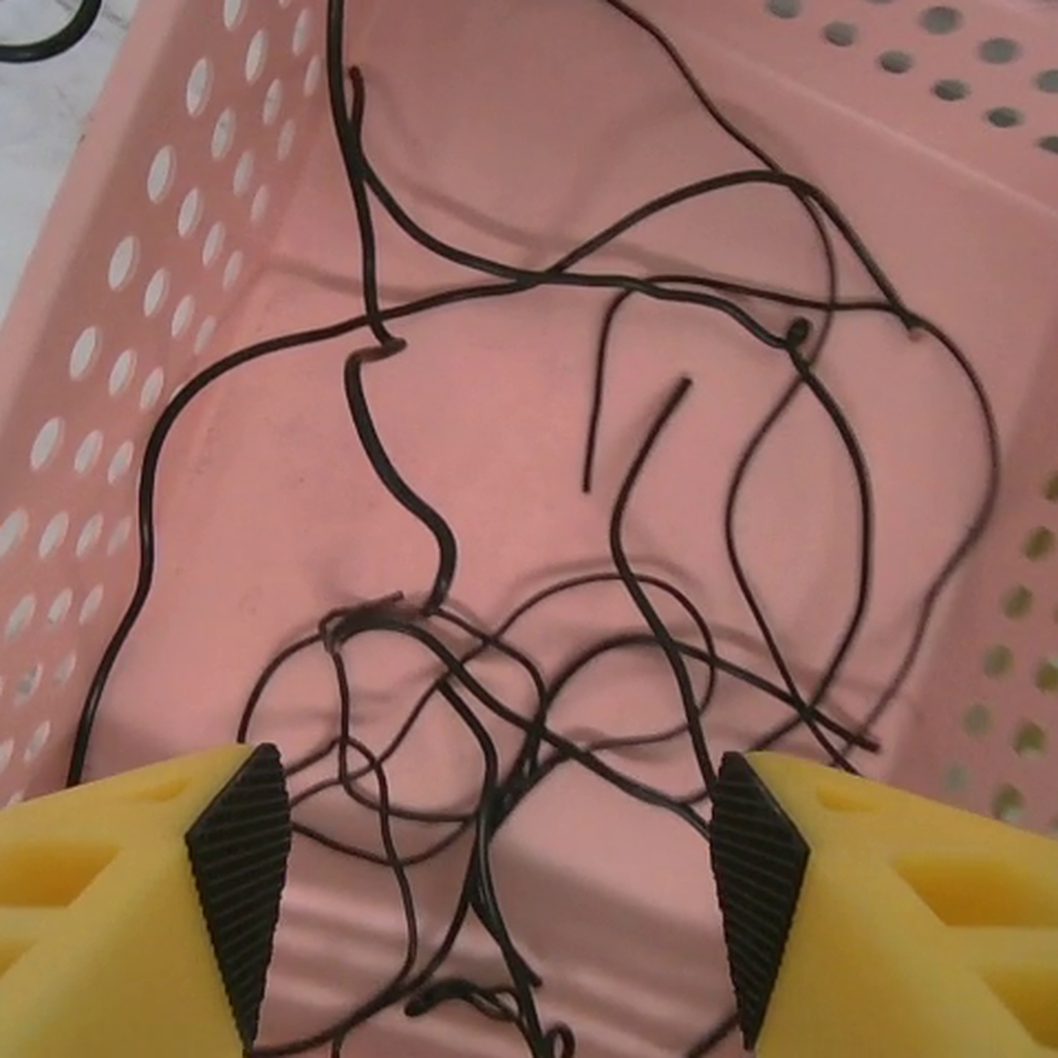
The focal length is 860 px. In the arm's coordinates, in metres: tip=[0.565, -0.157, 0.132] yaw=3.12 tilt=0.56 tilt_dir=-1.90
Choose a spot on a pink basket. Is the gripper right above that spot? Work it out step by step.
Pink basket: at (1006, 144)
Going straight down, the gripper lands at: (420, 663)
Offset right in the picture ≈ 0.135 m
Offset up in the picture ≈ 0.125 m
Picture right, in the arm's axes = (cos(yaw), sin(yaw)) = (cos(3.12), sin(3.12)) = (-1.000, 0.022)
Picture up, in the arm's axes = (-sin(yaw), cos(yaw)) = (-0.022, -1.000)
Move = offset right * picture right + offset up * picture up = 0.135 * (-1.000, 0.022) + 0.125 * (-0.022, -1.000) = (-0.138, -0.122) m
Goal = tip + move = (0.565, -0.157) + (-0.138, -0.122) = (0.427, -0.279) m
Length of the move = sqrt((-0.138)^2 + (-0.122)^2) = 0.184 m
Lined up (within 0.02 m)? 0.184 >= 0.02, so no
